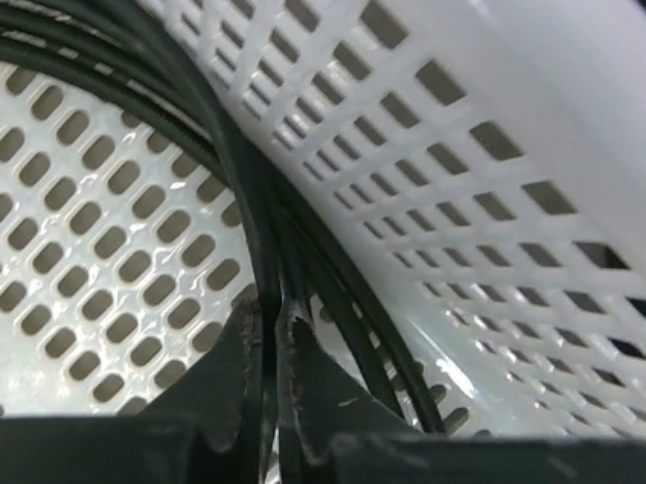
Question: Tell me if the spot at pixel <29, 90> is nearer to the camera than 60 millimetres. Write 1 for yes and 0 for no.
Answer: 0

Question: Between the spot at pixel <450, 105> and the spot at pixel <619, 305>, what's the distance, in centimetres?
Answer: Roughly 3.7 centimetres.

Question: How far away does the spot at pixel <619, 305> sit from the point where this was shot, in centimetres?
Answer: Around 8.7 centimetres.

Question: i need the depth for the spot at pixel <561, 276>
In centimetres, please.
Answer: Close to 9.3 centimetres.

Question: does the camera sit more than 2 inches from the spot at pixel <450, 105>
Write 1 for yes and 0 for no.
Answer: 1

